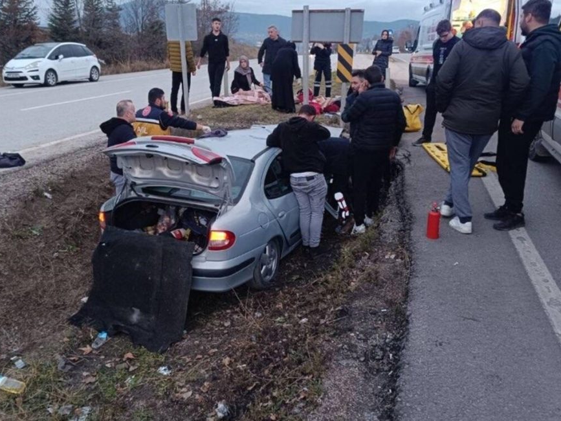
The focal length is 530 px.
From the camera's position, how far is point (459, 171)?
532cm

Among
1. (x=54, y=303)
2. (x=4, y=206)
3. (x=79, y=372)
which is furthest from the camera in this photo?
(x=4, y=206)

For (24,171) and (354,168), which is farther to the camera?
(24,171)

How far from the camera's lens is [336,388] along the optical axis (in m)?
3.31

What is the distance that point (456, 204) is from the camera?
5362 millimetres

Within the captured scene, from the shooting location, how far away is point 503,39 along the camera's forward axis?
4.81 m

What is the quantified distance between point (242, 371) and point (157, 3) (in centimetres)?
3989

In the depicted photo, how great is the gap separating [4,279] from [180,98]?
1049 cm

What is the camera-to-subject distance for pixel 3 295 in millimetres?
5114

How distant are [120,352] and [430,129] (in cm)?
652

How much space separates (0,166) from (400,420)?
7.05 m

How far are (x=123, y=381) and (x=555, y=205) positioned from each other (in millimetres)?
4953

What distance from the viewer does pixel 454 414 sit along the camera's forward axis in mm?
3020

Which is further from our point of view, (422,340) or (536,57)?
(536,57)

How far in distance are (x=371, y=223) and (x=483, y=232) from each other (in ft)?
4.12

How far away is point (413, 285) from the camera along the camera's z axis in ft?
14.6

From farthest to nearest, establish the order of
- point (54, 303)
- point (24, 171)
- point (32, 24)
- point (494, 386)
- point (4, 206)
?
point (32, 24)
point (24, 171)
point (4, 206)
point (54, 303)
point (494, 386)

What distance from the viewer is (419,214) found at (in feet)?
19.6

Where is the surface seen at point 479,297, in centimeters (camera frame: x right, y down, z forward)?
(154, 67, 421)

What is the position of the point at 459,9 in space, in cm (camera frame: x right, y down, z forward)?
(493, -556, 1503)

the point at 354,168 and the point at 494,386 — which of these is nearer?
the point at 494,386

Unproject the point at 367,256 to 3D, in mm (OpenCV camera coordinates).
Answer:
(842, 451, 5251)

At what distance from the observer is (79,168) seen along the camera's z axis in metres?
7.98
